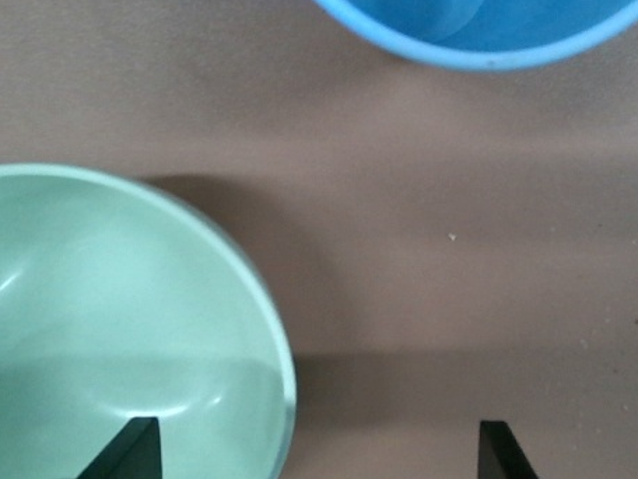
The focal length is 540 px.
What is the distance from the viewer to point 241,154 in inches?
7.84

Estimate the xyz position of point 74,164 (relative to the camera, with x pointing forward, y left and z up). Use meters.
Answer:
(0.203, 0.089, 0.027)

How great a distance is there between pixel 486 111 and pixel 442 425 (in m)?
0.127

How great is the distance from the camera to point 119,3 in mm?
189

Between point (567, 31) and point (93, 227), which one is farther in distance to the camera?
point (93, 227)

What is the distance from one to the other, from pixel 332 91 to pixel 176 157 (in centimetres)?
6.1

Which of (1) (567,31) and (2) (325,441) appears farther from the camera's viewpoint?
(2) (325,441)

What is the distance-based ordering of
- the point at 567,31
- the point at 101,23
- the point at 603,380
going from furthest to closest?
the point at 603,380 → the point at 101,23 → the point at 567,31

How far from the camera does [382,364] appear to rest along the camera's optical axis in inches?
8.51

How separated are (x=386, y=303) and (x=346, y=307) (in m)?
0.016

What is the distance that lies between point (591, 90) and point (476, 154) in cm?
4.7

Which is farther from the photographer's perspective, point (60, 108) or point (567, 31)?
point (60, 108)

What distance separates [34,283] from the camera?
8.04 inches

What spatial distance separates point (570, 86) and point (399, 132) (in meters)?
0.064

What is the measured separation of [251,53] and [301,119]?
1.12 inches

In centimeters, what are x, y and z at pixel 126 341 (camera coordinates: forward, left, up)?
(21.3, 7.3, -3.9)

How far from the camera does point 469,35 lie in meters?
0.168

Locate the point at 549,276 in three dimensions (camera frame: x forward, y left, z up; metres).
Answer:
(0.205, -0.090, -0.014)

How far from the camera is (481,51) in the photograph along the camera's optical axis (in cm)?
9.3

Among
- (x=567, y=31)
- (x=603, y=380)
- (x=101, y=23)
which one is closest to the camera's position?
(x=567, y=31)

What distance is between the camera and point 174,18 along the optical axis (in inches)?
7.45

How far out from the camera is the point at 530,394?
0.710ft

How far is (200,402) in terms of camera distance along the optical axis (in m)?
0.211
